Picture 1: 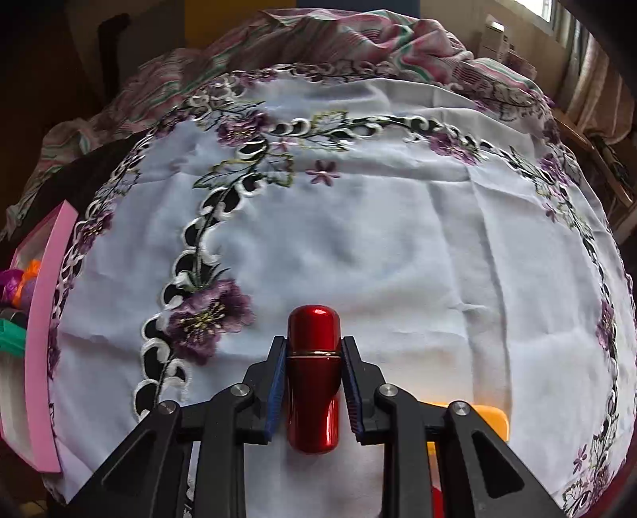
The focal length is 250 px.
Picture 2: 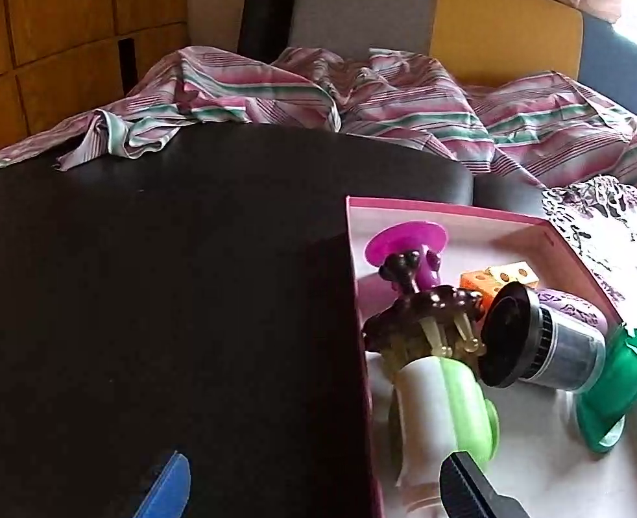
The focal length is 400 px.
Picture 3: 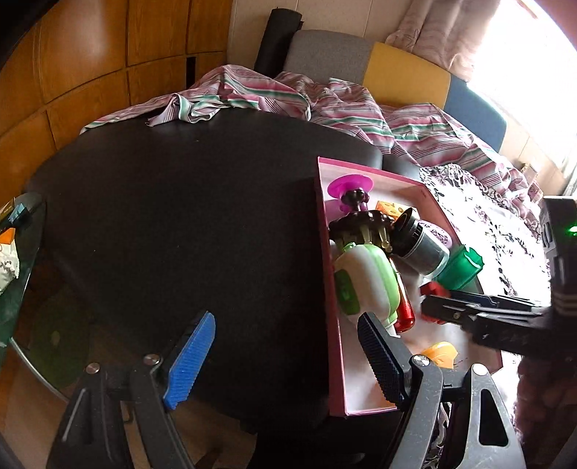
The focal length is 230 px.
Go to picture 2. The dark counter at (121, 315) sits 25.1 cm from the camera.
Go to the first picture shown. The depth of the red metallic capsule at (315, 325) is 11.1 cm.
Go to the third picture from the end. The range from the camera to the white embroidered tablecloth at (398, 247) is 15.8 cm.
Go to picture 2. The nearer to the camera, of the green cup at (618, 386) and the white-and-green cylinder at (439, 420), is the white-and-green cylinder.
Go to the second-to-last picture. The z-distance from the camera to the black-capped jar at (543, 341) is 17.9 cm.
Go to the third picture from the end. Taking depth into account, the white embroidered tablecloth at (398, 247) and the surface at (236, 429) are 14.3 cm apart.
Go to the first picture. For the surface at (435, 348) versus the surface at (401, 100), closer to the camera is the surface at (435, 348).
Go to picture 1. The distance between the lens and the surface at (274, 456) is 10.4 cm.
